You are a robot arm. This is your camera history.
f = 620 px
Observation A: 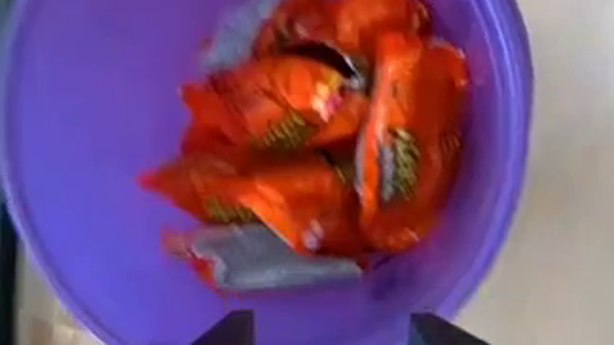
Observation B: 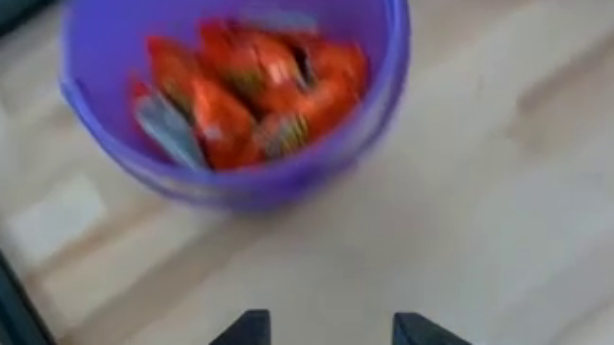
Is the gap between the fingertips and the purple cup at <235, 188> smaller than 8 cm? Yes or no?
No
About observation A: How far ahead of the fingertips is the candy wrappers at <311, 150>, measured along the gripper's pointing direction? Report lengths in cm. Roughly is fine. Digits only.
12
